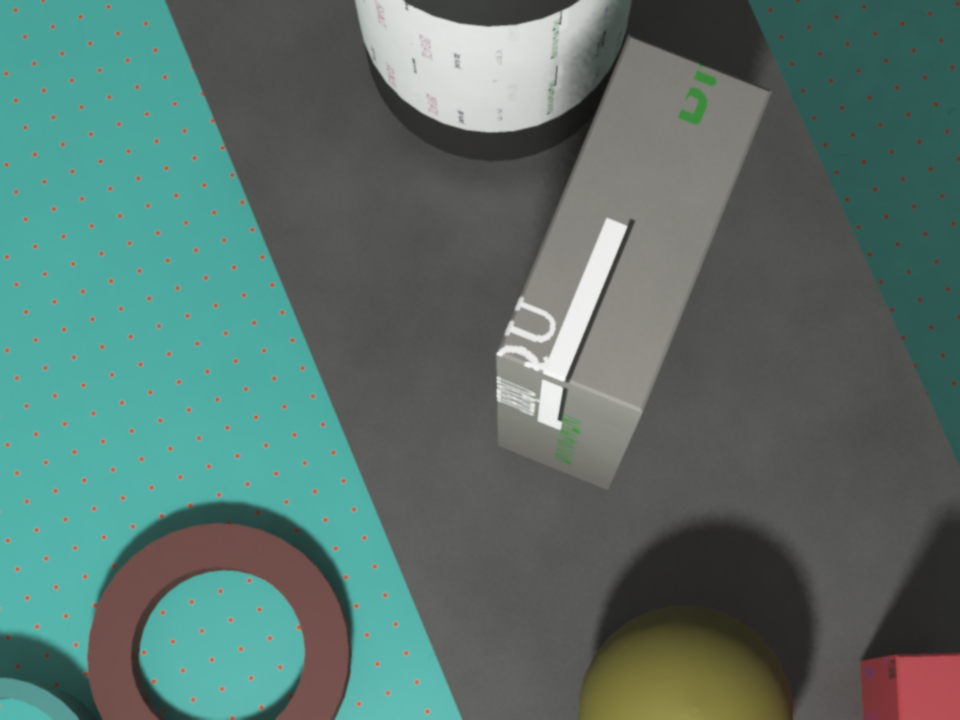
Query: When you look at this picture and think about how far things are from the camera, which would you say is nearer, the box at [621, 259] or the spot at pixel [46, 240]?
Result: the box at [621, 259]
Query: When you look at this picture and think about how far things are from the camera, which would you say is nearer, the spot at pixel [687, 489] or the spot at pixel [2, 111]?
Result: the spot at pixel [687, 489]
Query: When you look at this picture and think about how far things are from the camera, which would you say is nearer, the spot at pixel [323, 192] or the spot at pixel [22, 323]?
Result: the spot at pixel [323, 192]
Query: When you look at this picture and think about how far things are from the camera, which would you say is nearer, the spot at pixel [330, 110] or the spot at pixel [322, 629]?
Result: the spot at pixel [330, 110]
Query: How far is the box at [621, 259] away from the spot at pixel [330, 110]?
Result: 23.4 centimeters
